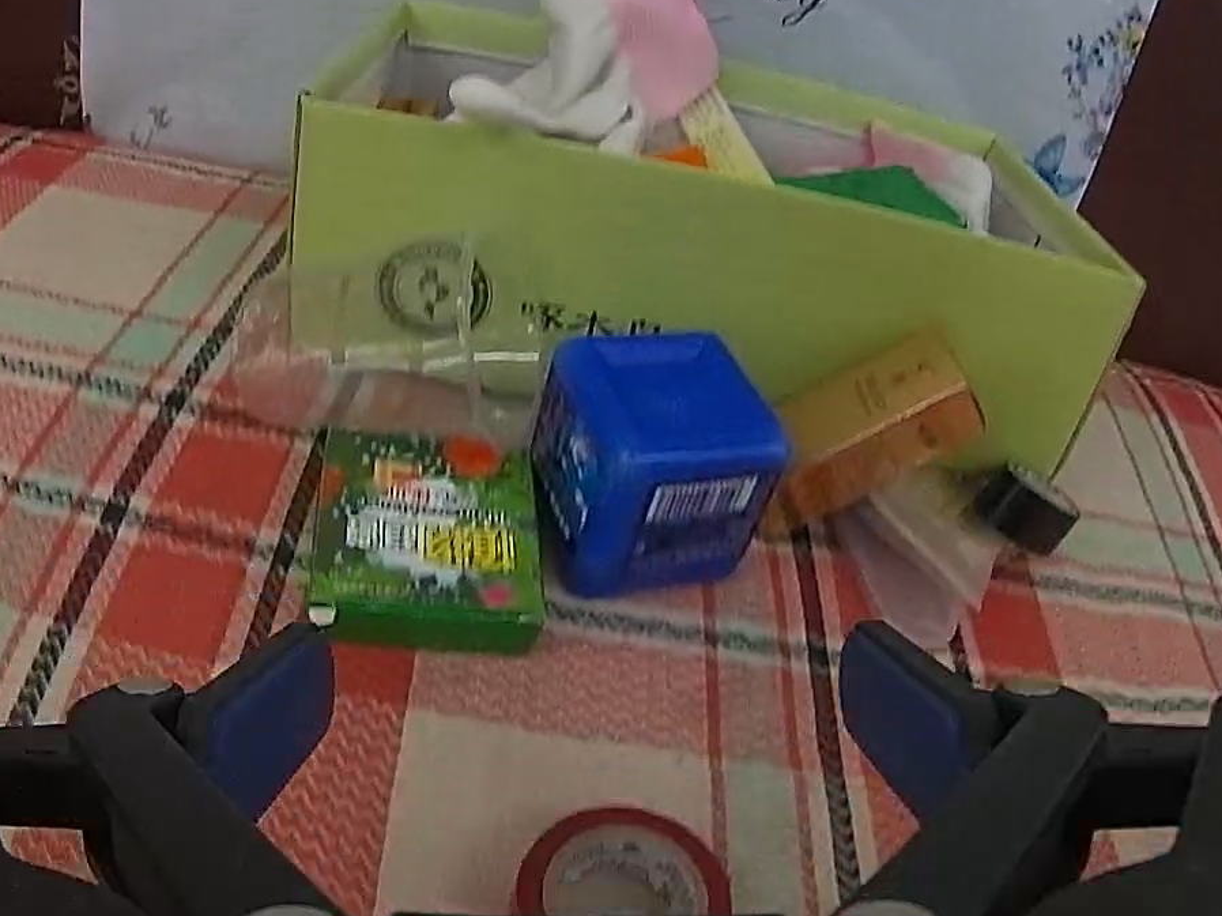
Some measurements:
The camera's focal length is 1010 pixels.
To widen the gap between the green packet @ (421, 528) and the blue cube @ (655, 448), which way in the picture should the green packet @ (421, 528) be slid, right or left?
Left.

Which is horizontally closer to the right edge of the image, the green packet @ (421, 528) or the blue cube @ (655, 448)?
The blue cube.

